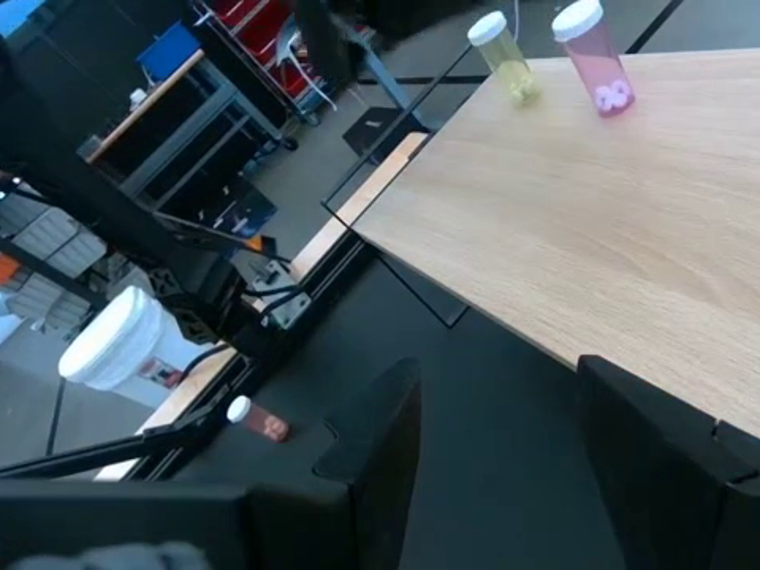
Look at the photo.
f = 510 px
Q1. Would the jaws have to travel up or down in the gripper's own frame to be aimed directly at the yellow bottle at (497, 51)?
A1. up

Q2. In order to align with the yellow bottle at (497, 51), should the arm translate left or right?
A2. right

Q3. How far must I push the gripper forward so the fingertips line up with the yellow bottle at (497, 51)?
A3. around 28.5 centimeters

